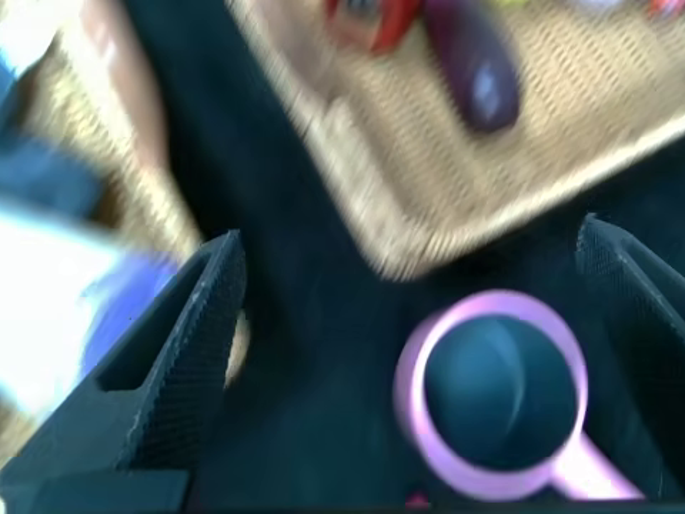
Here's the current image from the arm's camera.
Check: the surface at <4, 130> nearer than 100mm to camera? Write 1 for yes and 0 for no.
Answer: 0
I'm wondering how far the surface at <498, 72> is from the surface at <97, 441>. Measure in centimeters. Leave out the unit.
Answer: 25.5
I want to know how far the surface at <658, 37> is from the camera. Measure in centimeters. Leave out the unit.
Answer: 31.9
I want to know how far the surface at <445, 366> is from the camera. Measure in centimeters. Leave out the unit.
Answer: 26.0
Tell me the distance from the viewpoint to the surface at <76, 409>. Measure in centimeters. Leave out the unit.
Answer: 7.3
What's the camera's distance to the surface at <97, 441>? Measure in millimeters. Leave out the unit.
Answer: 67
